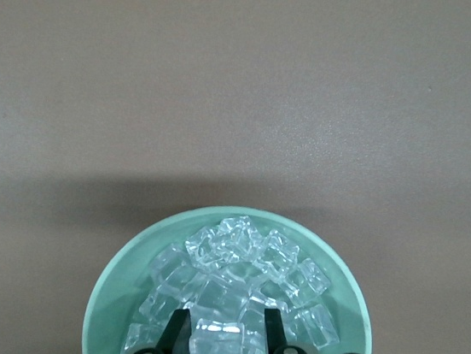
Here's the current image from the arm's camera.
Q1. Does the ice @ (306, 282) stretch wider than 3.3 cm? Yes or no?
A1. No.

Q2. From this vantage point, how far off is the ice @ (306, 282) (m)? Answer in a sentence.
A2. The camera is separated from the ice @ (306, 282) by 0.17 m.

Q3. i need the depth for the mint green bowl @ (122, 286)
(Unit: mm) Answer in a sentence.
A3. The camera sees the mint green bowl @ (122, 286) at a depth of 165 mm.

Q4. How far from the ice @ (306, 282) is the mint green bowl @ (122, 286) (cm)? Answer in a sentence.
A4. Measured point to point, the mint green bowl @ (122, 286) and the ice @ (306, 282) are 9 cm apart.

